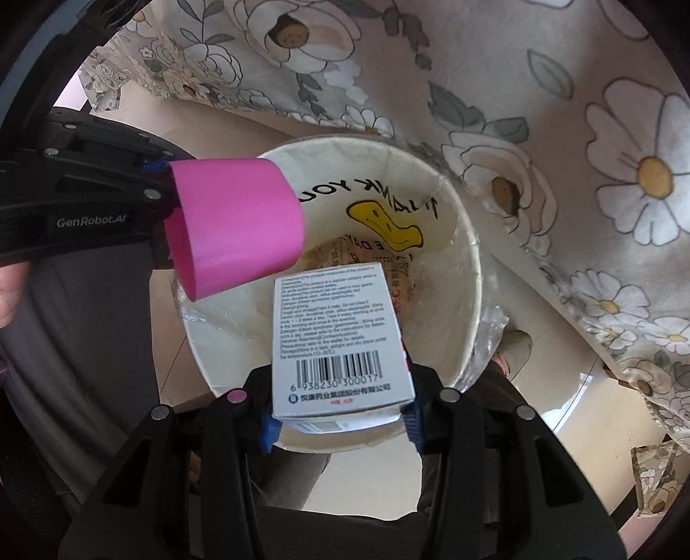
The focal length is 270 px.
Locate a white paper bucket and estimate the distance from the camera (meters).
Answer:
[468,302], 0.165 meters

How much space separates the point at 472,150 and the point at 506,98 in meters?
0.057

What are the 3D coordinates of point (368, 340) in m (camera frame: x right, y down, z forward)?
(0.009, 0.019, 0.084)

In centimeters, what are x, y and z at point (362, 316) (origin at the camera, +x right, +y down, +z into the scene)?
(0.7, 1.1, 8.9)

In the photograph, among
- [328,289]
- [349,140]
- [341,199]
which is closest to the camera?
[328,289]

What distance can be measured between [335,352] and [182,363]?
0.796 meters

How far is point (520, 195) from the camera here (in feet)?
0.392

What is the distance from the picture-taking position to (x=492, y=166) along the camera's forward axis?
12.3cm

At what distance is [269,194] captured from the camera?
10.7 centimetres

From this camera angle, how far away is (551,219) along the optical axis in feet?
0.335

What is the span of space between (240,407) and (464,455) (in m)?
0.064

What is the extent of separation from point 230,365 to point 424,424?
20.6cm

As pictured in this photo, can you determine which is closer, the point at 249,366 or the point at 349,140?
the point at 349,140

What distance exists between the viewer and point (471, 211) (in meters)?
0.181

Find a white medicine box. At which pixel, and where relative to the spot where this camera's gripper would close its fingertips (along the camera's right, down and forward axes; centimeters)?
[339,345], offset (-0.2, -1.6, -4.6)

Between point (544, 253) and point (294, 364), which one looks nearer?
point (294, 364)

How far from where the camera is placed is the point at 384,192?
245 millimetres

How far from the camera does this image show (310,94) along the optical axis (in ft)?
0.535

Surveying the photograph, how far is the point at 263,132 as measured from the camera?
0.572m

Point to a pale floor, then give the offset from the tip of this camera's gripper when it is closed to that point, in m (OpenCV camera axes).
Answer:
(207, 129), offset (-0.397, -0.488, 0.485)
